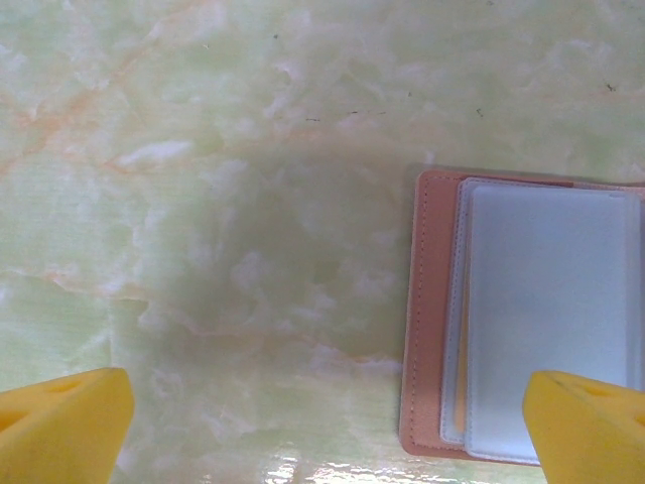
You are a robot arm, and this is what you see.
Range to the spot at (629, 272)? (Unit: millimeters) 143 mm.
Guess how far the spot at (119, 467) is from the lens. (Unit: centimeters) 15.0 cm.
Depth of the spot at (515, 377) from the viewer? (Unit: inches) 5.5 in.
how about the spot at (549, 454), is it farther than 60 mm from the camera Yes.
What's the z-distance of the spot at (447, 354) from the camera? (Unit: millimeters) 144 mm.
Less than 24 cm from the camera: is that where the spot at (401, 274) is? Yes.
